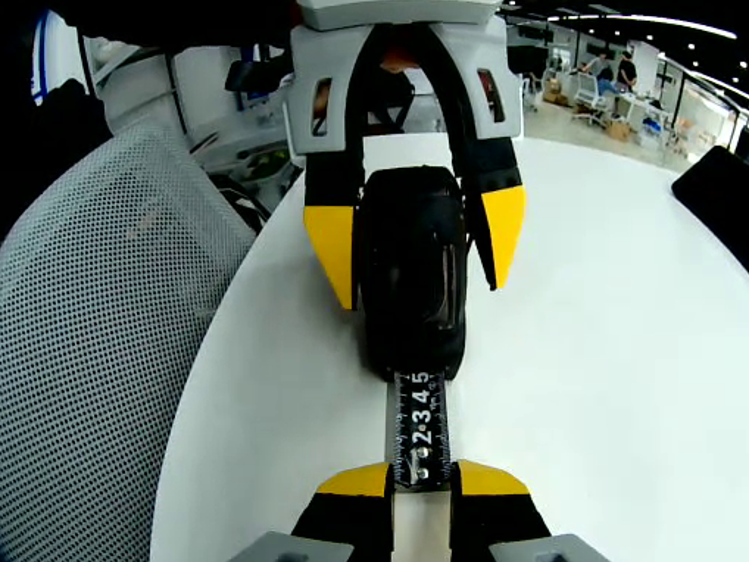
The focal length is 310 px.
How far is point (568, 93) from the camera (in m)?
3.29
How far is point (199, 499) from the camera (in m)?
0.11
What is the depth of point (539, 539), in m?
0.05
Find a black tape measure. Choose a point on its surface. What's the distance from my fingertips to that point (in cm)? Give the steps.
Where the fingertips would meet: pixel (429, 452), depth: about 12.5 cm
Black tape measure: pixel (421, 434), depth: about 12.6 cm
Ahead = object depth - fingertip depth = 12.6 - 12.5 = 0.1 cm
Right of the fingertips: about -0.4 cm
Down from the fingertips: about -0.9 cm
Distance = sqrt(ahead^2 + right^2 + down^2) = sqrt(0.1^2 + (-0.4)^2 + (-0.9)^2) = 1.0 cm
